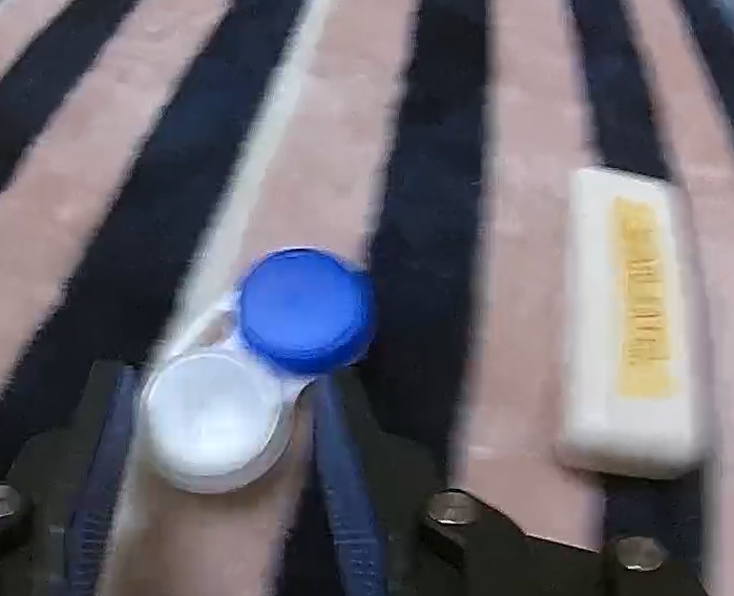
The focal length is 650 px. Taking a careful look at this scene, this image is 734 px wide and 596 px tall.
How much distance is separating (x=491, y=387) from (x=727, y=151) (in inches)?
5.29

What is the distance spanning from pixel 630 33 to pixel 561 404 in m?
0.18

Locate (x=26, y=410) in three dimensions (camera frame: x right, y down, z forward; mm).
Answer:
(-76, 28, 131)

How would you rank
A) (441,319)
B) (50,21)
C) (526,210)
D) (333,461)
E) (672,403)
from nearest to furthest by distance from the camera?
1. (333,461)
2. (672,403)
3. (441,319)
4. (526,210)
5. (50,21)

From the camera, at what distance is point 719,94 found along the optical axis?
0.22 m

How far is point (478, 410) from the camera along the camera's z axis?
14.5 cm

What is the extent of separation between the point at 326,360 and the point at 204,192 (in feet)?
0.23

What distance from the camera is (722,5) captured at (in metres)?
0.27

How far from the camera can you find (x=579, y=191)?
167mm

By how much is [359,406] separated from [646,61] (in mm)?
197

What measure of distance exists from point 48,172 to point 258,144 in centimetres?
6.3

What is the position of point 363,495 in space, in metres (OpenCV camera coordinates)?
(0.000, 0.028, 0.089)

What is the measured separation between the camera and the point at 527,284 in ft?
0.54

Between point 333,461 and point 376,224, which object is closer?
point 333,461

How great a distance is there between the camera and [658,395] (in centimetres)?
13.3

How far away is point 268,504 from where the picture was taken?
0.13 meters

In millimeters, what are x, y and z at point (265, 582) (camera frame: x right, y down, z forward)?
(-17, 57, 119)

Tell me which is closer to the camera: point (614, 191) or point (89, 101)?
point (614, 191)

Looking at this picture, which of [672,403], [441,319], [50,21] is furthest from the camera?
[50,21]

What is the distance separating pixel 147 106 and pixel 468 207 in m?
0.10

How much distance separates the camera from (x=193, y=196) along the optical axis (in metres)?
0.17

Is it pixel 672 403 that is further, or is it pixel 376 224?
pixel 376 224

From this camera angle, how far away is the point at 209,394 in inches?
4.85
